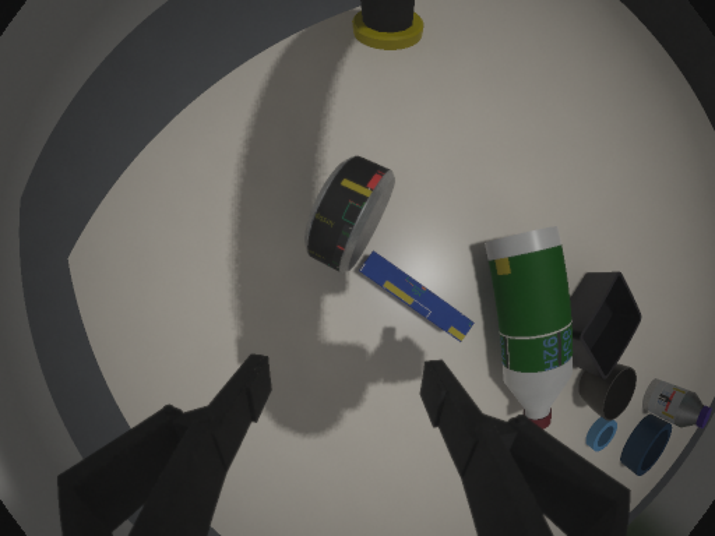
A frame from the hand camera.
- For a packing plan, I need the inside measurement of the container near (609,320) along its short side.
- 0.068 meters.
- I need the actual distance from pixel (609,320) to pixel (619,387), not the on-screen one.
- 0.084 meters.
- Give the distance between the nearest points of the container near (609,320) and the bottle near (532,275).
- 0.007 meters.
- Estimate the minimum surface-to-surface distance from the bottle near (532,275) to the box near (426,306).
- 0.028 meters.
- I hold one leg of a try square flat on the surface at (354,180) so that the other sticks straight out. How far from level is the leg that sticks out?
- 71 deg.
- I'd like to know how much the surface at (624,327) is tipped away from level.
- 90 deg.
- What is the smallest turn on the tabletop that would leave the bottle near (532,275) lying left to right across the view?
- 79 deg.
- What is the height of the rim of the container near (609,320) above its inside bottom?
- 0.046 meters.
